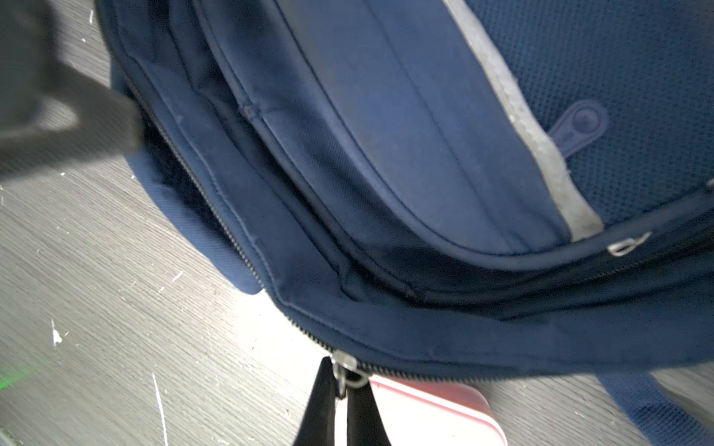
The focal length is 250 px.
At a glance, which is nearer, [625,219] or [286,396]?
[625,219]

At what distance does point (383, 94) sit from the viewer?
89 mm

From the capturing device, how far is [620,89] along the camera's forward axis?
0.081 meters

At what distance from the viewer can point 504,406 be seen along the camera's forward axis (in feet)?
0.490

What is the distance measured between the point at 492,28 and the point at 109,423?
0.342 meters

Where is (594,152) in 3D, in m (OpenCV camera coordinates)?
(0.083, -0.022, 0.082)

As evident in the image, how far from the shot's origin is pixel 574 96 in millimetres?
83

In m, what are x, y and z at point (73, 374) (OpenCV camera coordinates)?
(-0.225, 0.118, 0.207)

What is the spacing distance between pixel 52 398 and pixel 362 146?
1.068ft

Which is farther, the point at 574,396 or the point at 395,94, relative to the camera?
the point at 574,396

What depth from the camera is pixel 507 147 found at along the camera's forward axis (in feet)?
0.279

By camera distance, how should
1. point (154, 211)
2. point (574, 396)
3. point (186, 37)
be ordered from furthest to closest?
1. point (154, 211)
2. point (574, 396)
3. point (186, 37)

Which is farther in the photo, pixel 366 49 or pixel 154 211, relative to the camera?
pixel 154 211

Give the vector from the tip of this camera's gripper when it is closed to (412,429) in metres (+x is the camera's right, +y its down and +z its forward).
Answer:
(0.038, 0.051, 0.037)

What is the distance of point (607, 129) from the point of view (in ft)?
0.268

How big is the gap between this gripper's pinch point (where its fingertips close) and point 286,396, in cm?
10.8

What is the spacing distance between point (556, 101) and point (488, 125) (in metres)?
0.023

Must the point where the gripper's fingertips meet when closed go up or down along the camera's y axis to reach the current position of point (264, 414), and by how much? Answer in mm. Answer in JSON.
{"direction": "down", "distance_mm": 76}

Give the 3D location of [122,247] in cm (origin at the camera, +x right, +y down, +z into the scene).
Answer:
(-17.5, 1.7, 19.7)

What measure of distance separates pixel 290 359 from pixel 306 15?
0.181 m

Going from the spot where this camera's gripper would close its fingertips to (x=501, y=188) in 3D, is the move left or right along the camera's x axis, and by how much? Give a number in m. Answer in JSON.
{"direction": "right", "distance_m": 0.056}

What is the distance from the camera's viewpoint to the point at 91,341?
8.01 inches

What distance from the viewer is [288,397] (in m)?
0.174

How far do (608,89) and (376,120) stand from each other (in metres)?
0.076

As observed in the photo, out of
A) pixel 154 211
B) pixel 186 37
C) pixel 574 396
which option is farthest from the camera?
pixel 154 211

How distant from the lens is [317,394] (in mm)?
74

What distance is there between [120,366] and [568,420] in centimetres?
31.3
